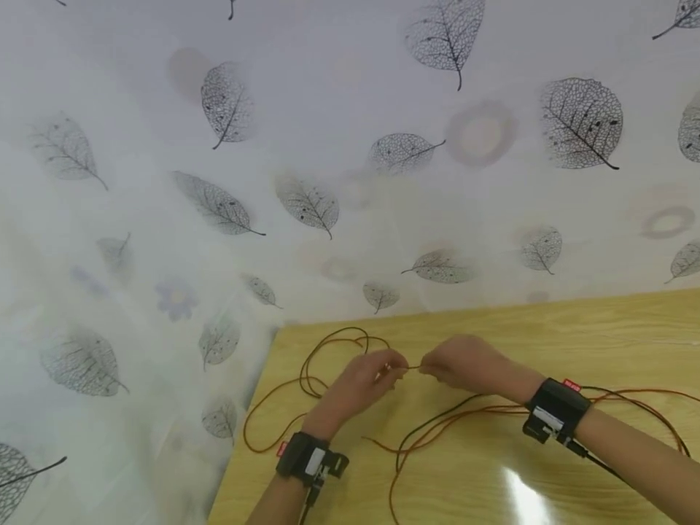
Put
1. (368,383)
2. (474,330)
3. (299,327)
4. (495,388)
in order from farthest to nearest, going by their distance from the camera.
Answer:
1. (299,327)
2. (474,330)
3. (368,383)
4. (495,388)

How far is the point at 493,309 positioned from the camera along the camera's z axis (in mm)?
708

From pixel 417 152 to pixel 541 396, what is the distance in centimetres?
39.5

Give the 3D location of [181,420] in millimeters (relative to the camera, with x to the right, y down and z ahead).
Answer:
(-263, 275, 561)

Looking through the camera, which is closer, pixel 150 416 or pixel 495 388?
pixel 495 388

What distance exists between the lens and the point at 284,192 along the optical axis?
0.580m

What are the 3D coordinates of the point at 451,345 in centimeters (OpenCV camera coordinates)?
(14.6, 13.3, 48.6)

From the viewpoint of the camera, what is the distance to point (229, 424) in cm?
64.1

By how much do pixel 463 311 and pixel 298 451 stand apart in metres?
0.451

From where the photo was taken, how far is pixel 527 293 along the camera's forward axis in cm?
68.1

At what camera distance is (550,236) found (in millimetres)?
584

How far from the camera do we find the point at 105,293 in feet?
1.596

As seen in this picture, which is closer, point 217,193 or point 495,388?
point 495,388

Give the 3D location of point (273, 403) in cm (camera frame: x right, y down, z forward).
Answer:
(-15.1, 30.9, 69.3)

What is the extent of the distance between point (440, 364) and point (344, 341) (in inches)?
11.91

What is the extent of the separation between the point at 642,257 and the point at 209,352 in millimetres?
829

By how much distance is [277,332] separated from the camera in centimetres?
84.1

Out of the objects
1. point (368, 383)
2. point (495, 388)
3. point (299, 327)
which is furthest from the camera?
point (299, 327)

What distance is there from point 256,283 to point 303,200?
26.1 cm

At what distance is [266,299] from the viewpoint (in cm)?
78.2

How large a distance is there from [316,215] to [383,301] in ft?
0.899

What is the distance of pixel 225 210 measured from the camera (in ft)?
2.005

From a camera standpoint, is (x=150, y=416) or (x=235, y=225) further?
(x=235, y=225)
